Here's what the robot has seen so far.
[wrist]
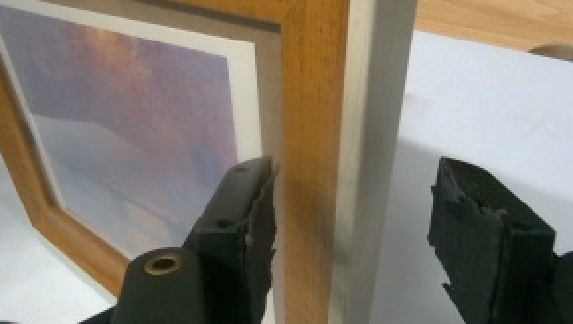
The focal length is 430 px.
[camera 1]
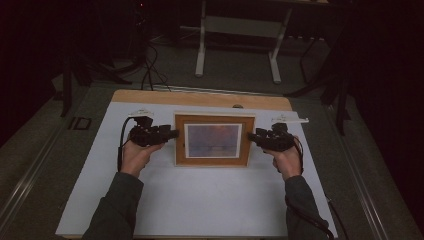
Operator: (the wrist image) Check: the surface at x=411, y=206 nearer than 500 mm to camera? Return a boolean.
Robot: true
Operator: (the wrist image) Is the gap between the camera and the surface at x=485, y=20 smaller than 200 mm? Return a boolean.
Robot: false
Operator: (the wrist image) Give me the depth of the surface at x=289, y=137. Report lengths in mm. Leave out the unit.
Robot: 93
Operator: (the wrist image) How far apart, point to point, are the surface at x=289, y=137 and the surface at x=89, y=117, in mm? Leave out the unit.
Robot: 123
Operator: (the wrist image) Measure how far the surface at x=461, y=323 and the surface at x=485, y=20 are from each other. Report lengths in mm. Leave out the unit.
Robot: 267
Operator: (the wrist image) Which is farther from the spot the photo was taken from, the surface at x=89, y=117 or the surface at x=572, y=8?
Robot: surface at x=572, y=8
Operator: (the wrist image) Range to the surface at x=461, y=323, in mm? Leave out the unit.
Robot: 196
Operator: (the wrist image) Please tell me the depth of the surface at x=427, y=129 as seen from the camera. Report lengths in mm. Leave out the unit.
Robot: 275
